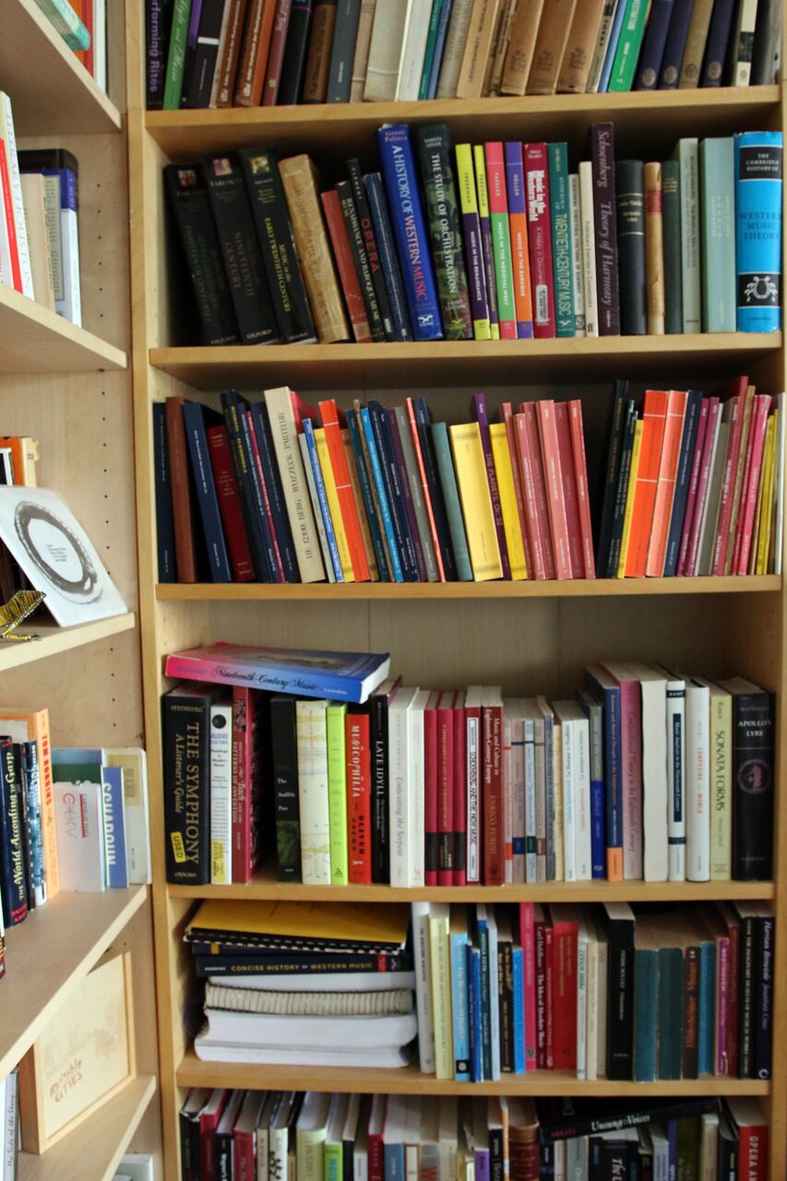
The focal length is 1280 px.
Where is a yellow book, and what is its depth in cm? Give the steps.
Location: (484, 213)
Edges: (478, 144), (494, 338)
Apparent size = √((494 − 478)² + (338 − 144)²) = 195 px
True size ≈ 22.7 cm
Distance from the camera = focal length × true size ÷ apparent size = 1280 × 22.7 ÷ 195 = 149.0 cm
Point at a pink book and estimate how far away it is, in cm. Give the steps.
Location: (445, 790)
Edges: (445, 694), (445, 885)
Apparent size = 885 − 694 = 191 px
True size ≈ 23.2 cm
Distance from the camera = focal length × true size ÷ apparent size = 1280 × 23.2 ÷ 191 = 155.5 cm
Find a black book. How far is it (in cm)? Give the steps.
Location: (188, 781)
Edges: (188, 684), (193, 885)
Apparent size = √((193 − 188)² + (885 − 684)²) = 201 px
True size ≈ 24.3 cm
Distance from the camera = focal length × true size ÷ apparent size = 1280 × 24.3 ÷ 201 = 154.7 cm
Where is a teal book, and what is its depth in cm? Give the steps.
Location: (716, 235)
Edges: (716, 140), (719, 329)
Apparent size = √((719 − 716)² + (329 − 140)²) = 189 px
True size ≈ 22.0 cm
Distance from the camera = focal length × true size ÷ apparent size = 1280 × 22.0 ÷ 189 = 149.0 cm
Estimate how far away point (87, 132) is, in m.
1.517
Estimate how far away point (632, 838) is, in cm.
154.5
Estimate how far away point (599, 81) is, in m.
1.487
